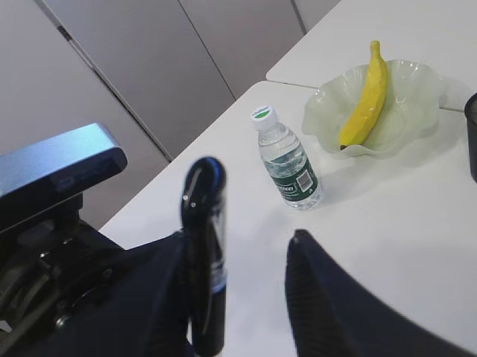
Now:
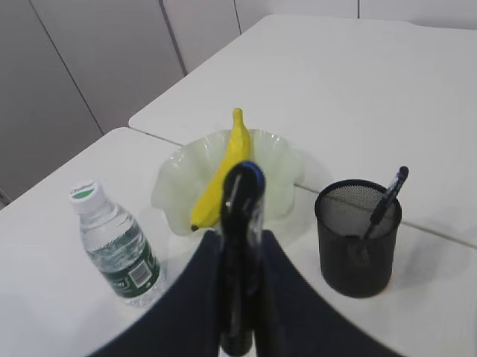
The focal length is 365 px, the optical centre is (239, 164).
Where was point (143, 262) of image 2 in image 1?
[306, 171]
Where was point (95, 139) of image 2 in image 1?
[229, 104]
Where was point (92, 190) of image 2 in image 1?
[268, 111]
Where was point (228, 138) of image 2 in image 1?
[366, 72]
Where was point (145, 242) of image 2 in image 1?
[306, 157]
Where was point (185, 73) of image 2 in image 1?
[304, 31]
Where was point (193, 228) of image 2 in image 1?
[342, 147]
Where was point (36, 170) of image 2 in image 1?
[187, 133]
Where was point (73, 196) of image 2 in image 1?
[254, 117]
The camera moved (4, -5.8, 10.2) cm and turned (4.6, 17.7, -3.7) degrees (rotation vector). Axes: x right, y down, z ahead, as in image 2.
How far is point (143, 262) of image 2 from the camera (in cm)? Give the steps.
Match in image 1: (306, 171)
Lens distortion: small
Without the rotation = (306, 171) rotated by (-4.6, -17.7, 3.7) degrees = (191, 201)
Shift in y = 201 − 262 = -61 px
Pixels from centre = 201 − 164 = 37 px
Depth = (focal length × move down − pixels from centre × move ahead) ÷ shift = (365 × (-5.8) − 37 × 10.2) ÷ (-61) = (-2117 − 377.4) ÷ (-61) = -2494.4 ÷ (-61) = 40.9 cm
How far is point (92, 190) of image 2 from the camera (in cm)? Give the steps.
Match in image 1: (268, 111)
Lens distortion: small
Without the rotation = (268, 111) rotated by (-4.6, -17.7, 3.7) degrees = (156, 138)
Shift in x = 156 − 92 = 64 px
Pixels from centre = 156 − 239 = -83 px
Depth = (focal length × move right − pixels from centre × move ahead) ÷ shift = (365 × 4 − (-83) × 10.2) ÷ 64 = (1460 − (-846.6)) ÷ 64 = 2306.6 ÷ 64 = 36.0 cm
